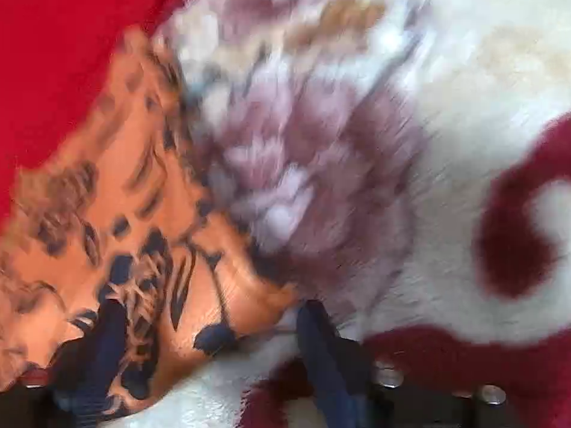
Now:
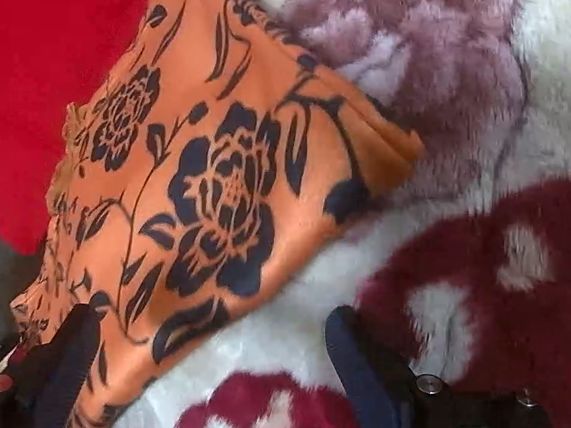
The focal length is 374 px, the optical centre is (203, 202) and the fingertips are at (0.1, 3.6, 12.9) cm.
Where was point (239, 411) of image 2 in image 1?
out of view
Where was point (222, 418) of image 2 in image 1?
out of view
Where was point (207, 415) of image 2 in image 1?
out of view
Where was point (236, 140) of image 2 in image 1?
[154, 262]
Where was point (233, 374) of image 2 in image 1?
out of view
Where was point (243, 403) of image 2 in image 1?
out of view
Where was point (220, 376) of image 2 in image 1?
out of view
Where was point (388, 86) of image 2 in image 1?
[287, 225]
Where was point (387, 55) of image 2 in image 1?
[293, 191]
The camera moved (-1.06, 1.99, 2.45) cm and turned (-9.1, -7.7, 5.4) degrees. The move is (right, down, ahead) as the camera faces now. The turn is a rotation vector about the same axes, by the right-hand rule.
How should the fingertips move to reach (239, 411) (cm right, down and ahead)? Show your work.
Match in image 1: out of view, so can't triangulate
Estimated depth ≈ 13.7 cm
Right of the camera ≈ 1.5 cm
Down from the camera ≈ 8.7 cm
Offset = (right, down, depth) − fingertips = (1.5, 8.7, 13.7) − (0.1, 3.6, 12.9) = (1.4, 5.1, 0.8) cm
Would the fingertips close on that exact spot? no
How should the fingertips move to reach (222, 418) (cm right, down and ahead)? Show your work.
Match in image 1: out of view, so can't triangulate
Estimated depth ≈ 14.4 cm
Right of the camera ≈ 0.8 cm
Down from the camera ≈ 9.5 cm
Offset = (right, down, depth) − fingertips = (0.8, 9.5, 14.4) − (0.1, 3.6, 12.9) = (0.7, 5.9, 1.5) cm
Would the fingertips close on that exact spot? no
